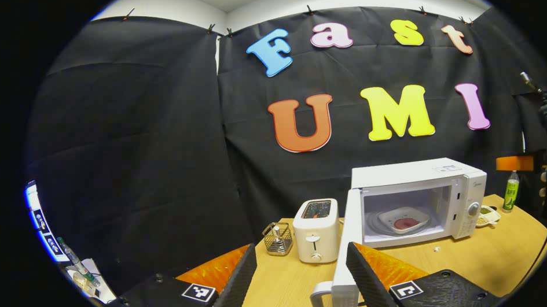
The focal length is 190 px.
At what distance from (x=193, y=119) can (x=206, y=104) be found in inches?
4.62

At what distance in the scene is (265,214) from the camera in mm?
913

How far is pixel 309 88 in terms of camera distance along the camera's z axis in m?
0.821

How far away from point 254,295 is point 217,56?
50.30 inches

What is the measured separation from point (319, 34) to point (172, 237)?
1329 mm

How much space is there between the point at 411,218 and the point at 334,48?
3.032 feet

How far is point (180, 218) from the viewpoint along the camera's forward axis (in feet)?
2.282

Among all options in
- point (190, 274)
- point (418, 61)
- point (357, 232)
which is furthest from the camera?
point (418, 61)

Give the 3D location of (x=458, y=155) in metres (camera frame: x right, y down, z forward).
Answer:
(0.850, -0.013, 0.538)

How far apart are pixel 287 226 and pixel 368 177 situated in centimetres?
30.6

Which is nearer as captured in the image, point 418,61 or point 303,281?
point 303,281

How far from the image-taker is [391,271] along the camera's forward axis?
0.072 m

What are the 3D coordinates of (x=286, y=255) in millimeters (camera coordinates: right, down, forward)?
(27, 365, 501)

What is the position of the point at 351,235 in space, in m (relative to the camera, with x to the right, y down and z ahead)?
(0.102, 0.125, 0.210)

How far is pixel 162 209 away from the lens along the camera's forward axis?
2.145 ft

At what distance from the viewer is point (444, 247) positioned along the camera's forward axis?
27.9cm

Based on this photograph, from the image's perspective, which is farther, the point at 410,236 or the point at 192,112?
the point at 192,112

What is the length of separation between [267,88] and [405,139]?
0.714m

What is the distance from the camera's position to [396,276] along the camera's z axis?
0.211ft

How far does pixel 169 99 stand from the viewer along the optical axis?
2.358ft

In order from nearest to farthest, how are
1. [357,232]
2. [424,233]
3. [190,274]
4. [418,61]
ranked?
1. [190,274]
2. [357,232]
3. [424,233]
4. [418,61]

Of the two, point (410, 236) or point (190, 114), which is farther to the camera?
point (190, 114)

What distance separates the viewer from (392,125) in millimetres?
691
